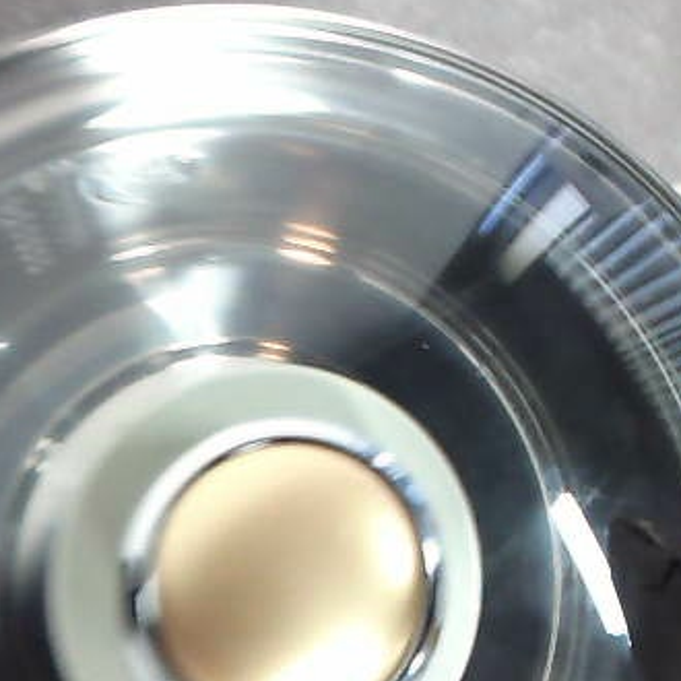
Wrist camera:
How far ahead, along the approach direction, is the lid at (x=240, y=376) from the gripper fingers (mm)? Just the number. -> 35
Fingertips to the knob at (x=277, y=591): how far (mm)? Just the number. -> 8
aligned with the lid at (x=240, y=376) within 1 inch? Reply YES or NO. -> YES
